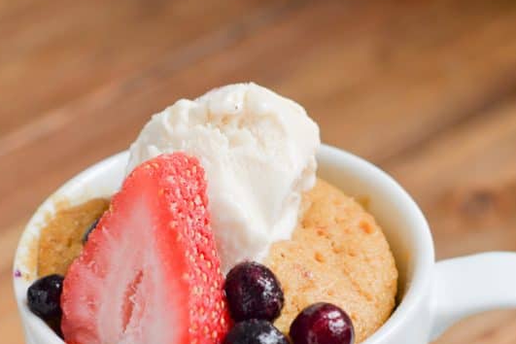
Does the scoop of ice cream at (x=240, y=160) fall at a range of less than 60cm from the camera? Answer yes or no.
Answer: yes
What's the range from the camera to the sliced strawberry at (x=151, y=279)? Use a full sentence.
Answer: From the viewpoint of this photo, the sliced strawberry at (x=151, y=279) is 40.4cm away.
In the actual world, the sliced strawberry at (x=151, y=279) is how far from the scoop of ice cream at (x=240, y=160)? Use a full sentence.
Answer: The scoop of ice cream at (x=240, y=160) lies at a distance from the sliced strawberry at (x=151, y=279) of about 3.4cm.
